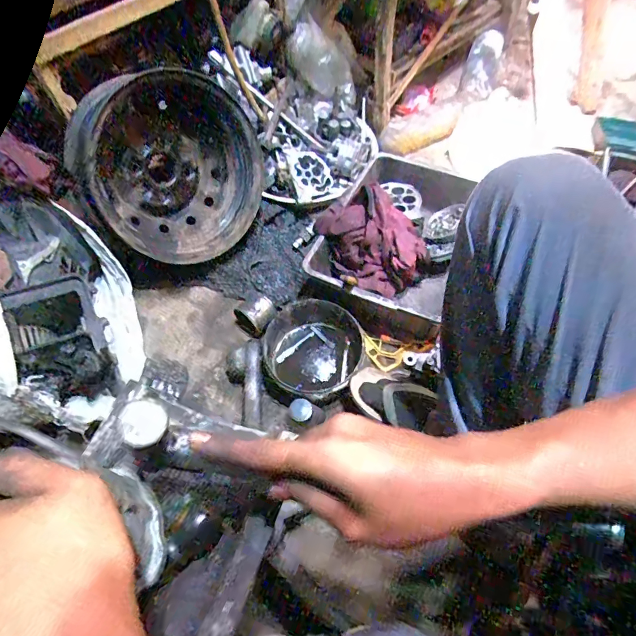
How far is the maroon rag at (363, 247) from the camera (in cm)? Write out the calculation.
Edge pixels: (337, 203), (394, 296)
Actual span: about 21.9 cm
Span in pixels = sqrt((394 - 337)^2 + (296 - 203)^2) = 109 px
Focal length: about 420 px
Depth = focal length * actual span / span in pixels = 420 * 21.9 / 109 = 84.4 cm
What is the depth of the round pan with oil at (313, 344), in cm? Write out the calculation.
Edge pixels: (313, 299), (313, 402)
Actual span: about 20.6 cm
Span in pixels = 402 - 299 = 103 px
Depth = focal length * actual span / span in pixels = 420 * 20.6 / 103 = 84.0 cm
